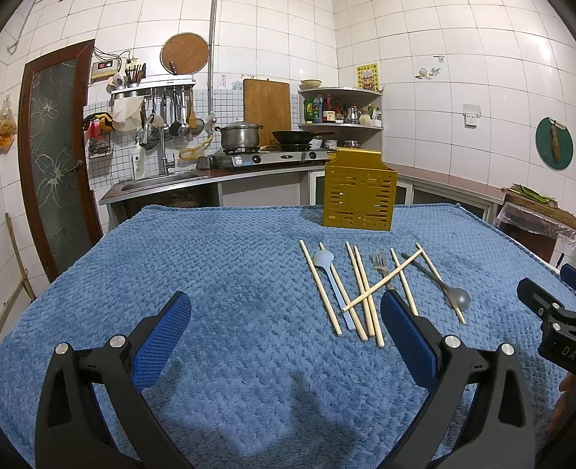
The camera sees the spot at [439, 80] at a depth of 1204 mm.
From where the picture was taken, the pale blue spoon @ [327, 267] is about 332 mm away.
Measured from the camera, the farther of the spot at [209, 93] and the spot at [469, 198] is the spot at [209, 93].
From where the picture was taken, the spot at [336, 322] is about 232 mm away.
Of the spot at [448, 193] and the spot at [414, 114], the more distant from the viewpoint is the spot at [414, 114].
Along the camera's viewing axis, the spot at [193, 197] is 1167 mm out.
